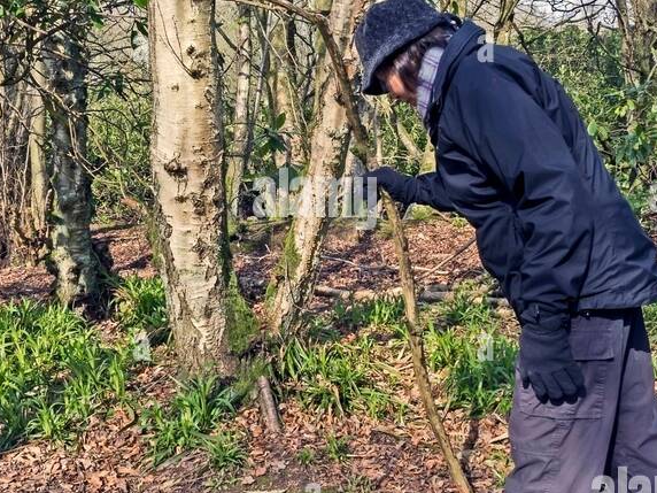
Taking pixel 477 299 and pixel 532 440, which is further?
pixel 477 299

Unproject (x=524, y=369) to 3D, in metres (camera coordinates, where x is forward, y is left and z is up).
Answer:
(2.66, -0.58, -0.37)

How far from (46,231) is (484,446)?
16.5 ft

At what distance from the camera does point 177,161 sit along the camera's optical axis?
14.6 ft

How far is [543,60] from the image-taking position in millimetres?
9672

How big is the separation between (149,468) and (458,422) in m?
1.59

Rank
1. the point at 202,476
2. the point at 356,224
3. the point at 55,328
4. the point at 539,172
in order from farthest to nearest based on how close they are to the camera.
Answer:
the point at 356,224
the point at 55,328
the point at 202,476
the point at 539,172

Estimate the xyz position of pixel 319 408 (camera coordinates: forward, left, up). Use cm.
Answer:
(471, 5, -86)

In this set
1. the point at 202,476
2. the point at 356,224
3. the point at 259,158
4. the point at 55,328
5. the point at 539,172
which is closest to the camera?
the point at 539,172

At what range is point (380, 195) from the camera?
352 cm

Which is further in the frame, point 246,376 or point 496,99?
point 246,376

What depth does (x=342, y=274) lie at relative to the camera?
8.09 metres

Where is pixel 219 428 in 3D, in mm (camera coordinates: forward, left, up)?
(4492, 550, -916)

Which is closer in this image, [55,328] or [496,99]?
[496,99]

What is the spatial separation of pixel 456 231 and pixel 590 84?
2.07 meters

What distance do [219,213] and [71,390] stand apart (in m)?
1.26

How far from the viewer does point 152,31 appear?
14.5 feet

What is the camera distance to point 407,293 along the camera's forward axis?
352cm

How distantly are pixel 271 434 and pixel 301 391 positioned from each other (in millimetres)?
374

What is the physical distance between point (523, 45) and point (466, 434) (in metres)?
4.67

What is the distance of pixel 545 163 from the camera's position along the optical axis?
2.43 metres

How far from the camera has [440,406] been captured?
4789mm

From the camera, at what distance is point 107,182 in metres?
10.2
